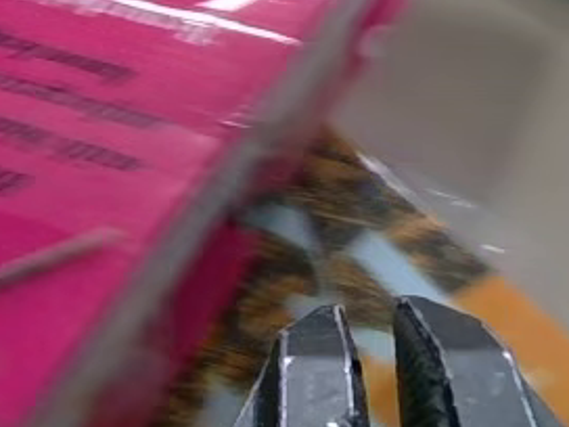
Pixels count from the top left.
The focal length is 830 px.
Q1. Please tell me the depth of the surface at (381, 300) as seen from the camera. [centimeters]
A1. 12.0 centimeters.

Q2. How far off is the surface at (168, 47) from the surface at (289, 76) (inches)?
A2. 0.7 inches.

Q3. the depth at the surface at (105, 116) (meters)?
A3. 0.107 meters.

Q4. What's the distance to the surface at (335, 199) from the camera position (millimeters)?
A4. 131 millimeters.

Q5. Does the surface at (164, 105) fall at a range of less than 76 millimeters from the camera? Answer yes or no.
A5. No.

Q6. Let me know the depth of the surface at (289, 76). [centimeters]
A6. 11.5 centimeters.

